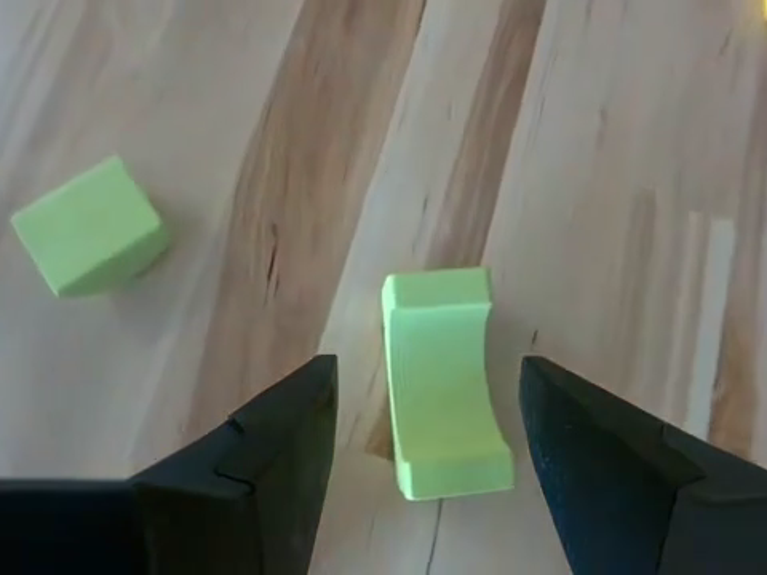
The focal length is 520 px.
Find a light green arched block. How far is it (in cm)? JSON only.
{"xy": [438, 384], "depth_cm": 14.5}
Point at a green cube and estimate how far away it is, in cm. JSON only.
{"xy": [88, 227], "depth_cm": 15.3}
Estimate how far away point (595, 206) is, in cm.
18.7
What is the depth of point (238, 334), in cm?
16.7
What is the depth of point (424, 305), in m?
0.146
